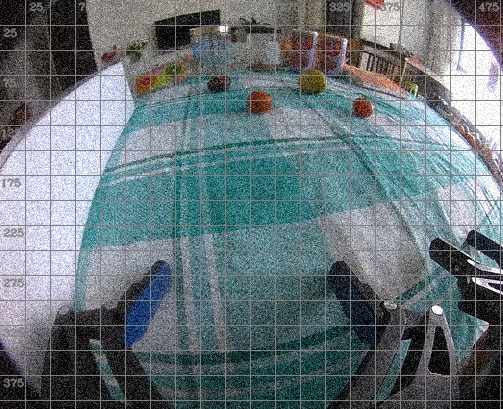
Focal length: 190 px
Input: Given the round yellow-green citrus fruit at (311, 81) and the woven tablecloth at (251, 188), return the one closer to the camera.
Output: The woven tablecloth
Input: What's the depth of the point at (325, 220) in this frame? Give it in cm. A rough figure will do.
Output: 13 centimeters
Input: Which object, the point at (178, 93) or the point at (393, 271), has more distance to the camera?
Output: The point at (178, 93)
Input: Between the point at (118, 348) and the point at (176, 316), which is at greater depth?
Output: The point at (176, 316)
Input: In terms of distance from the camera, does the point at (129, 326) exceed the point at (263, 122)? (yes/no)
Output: No
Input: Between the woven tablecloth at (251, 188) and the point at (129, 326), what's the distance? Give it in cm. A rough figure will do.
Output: 12 centimeters
